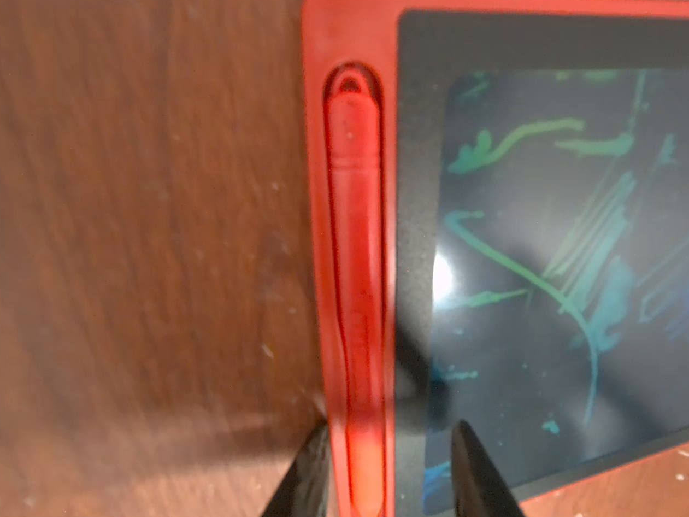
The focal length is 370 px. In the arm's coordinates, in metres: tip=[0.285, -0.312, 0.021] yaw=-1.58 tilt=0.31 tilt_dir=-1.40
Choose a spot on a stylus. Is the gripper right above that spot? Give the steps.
Stylus: at (357, 256)
Spot straight below the gripper: (396, 431)
Gap right in the image: about -0.008 m
Gap up in the image: about 0.051 m
Image right, in the arm's axes = (cos(yaw), sin(yaw)) = (cos(-1.58), sin(-1.58)) = (-0.009, -1.000)
Image up, in the arm's axes = (-sin(yaw), cos(yaw)) = (1.000, -0.009)
Move = gap right * image right + gap up * image up = -0.008 * (-0.009, -1.000) + 0.051 * (1.000, -0.009) = (0.051, 0.008) m
Target = tip + move = (0.285, -0.312) + (0.051, 0.008) = (0.336, -0.304) m
Length of the move = sqrt(0.051^2 + 0.008^2) = 0.052 m
Lined up (within 0.02 m)? 0.052 >= 0.02, so no
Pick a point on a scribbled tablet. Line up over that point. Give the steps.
Scribbled tablet: at (673, 227)
Spot straight below the gripper: (396, 431)
Gap right in the image: about 0.075 m
Gap up in the image: about 0.046 m
Image right, in the arm's axes = (cos(yaw), sin(yaw)) = (cos(-1.58), sin(-1.58)) = (-0.009, -1.000)
Image up, in the arm's axes = (-sin(yaw), cos(yaw)) = (1.000, -0.009)
Move = gap right * image right + gap up * image up = 0.075 * (-0.009, -1.000) + 0.046 * (1.000, -0.009) = (0.045, -0.075) m
Target = tip + move = (0.285, -0.312) + (0.045, -0.075) = (0.330, -0.387) m
Length of the move = sqrt(0.045^2 + (-0.075)^2) = 0.087 m
Lined up before moving (within 0.02 m)? 0.087 >= 0.02, so no
